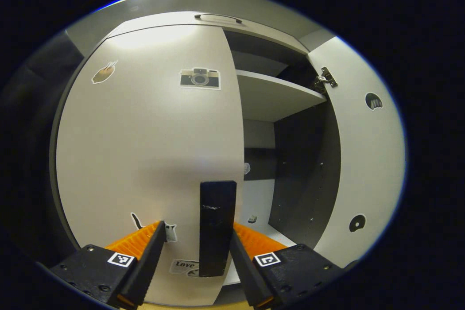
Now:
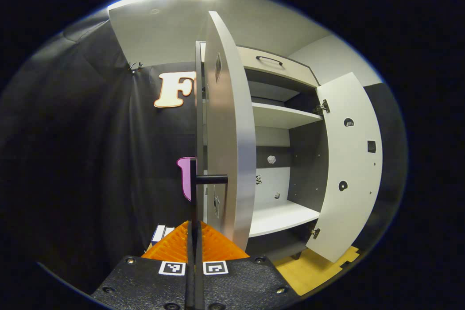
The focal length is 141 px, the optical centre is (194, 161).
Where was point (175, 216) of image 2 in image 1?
hidden
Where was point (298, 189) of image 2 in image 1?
[283, 214]
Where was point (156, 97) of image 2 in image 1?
hidden
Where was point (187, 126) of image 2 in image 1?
hidden
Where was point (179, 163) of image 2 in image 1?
hidden
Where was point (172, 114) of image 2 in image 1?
hidden
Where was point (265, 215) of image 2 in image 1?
hidden
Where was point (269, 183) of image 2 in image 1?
hidden
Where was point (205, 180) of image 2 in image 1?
moved
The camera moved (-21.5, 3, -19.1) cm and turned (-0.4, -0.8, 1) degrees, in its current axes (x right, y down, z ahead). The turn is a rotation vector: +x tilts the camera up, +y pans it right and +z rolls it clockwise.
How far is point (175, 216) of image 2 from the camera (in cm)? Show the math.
Same point in image 1: hidden, so can't triangulate
Depth ≈ 80.0 cm
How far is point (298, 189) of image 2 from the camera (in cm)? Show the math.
Same point in image 1: (283, 214)
Lens distortion: too large to triangulate
Depth ≈ 56.0 cm
